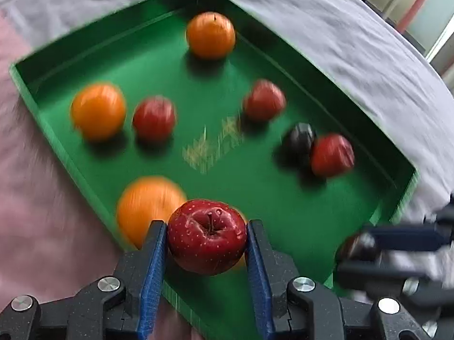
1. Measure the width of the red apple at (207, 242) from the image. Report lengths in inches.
1.2 inches.
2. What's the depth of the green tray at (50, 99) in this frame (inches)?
8.7 inches.
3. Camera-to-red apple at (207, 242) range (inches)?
4.0 inches.
